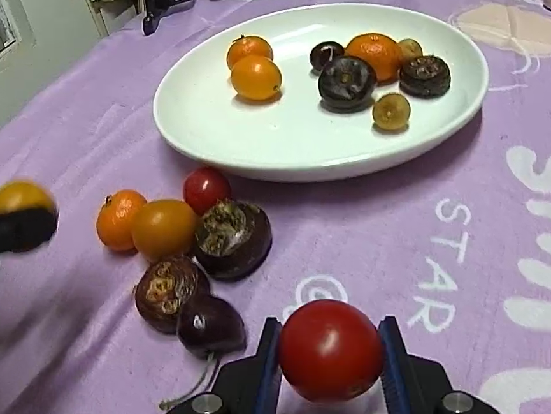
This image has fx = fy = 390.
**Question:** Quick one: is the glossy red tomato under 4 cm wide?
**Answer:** Yes.

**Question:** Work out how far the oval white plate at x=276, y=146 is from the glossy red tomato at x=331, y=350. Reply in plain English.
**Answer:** Just about 18.3 cm.

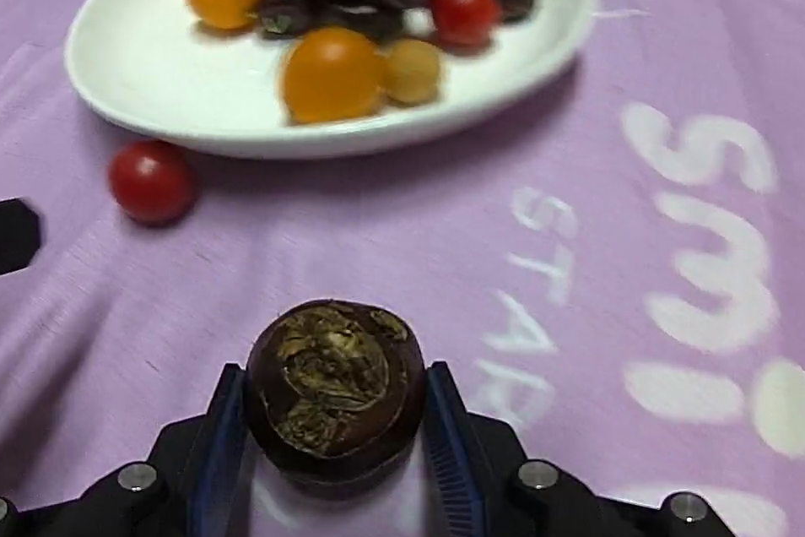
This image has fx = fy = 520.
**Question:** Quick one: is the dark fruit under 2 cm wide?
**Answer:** No.

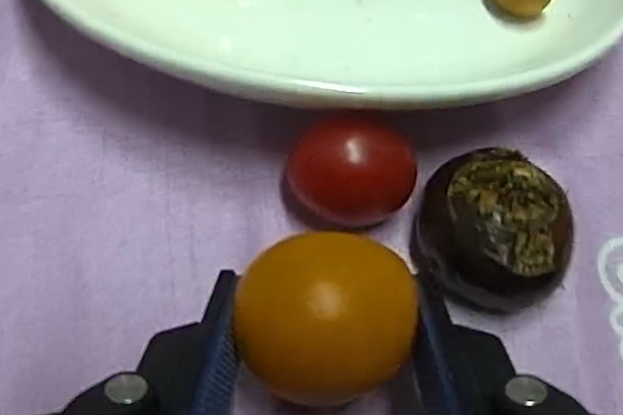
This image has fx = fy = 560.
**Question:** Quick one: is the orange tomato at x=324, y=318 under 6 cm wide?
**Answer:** Yes.

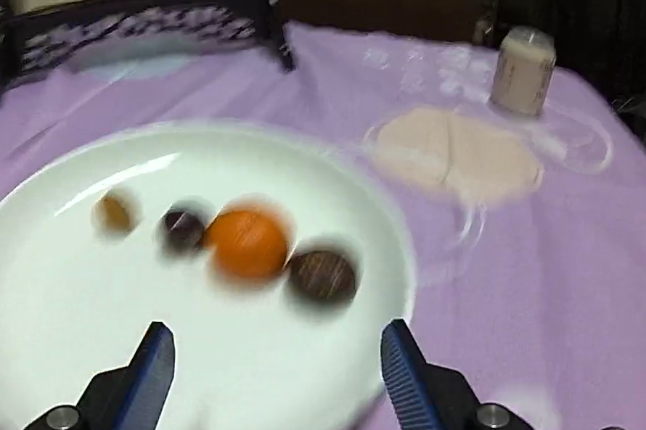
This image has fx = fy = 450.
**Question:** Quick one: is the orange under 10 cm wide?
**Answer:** Yes.

